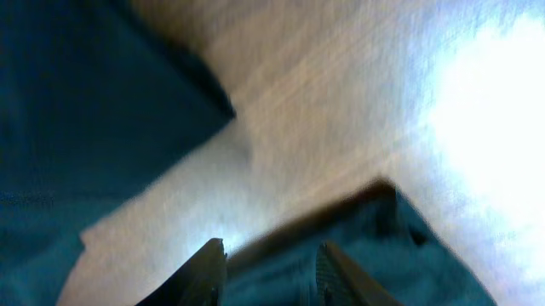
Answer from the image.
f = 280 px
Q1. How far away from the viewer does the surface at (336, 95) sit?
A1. 4.5 in

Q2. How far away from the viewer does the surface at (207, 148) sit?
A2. 5.3 in

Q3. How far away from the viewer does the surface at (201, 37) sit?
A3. 4.3 in

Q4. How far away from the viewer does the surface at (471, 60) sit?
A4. 4.0 in

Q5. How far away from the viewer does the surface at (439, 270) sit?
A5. 6.0 in

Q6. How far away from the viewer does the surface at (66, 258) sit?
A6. 7.8 in

